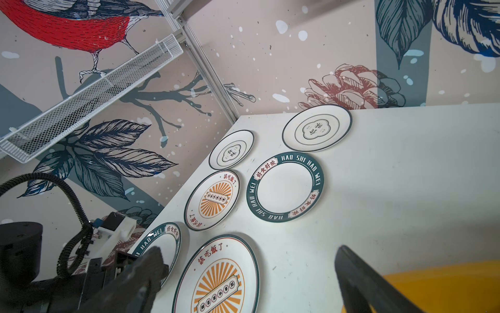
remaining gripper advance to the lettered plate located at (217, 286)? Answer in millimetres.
Roughly 128 mm.
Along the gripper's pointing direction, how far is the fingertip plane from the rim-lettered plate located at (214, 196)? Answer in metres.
Approx. 0.335 m.
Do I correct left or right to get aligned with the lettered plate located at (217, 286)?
Easy: left.
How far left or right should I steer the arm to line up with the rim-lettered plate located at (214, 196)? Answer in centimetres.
Roughly 10.1 cm to the left.
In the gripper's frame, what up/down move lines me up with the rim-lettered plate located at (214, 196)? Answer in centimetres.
Move 23.4 cm down.
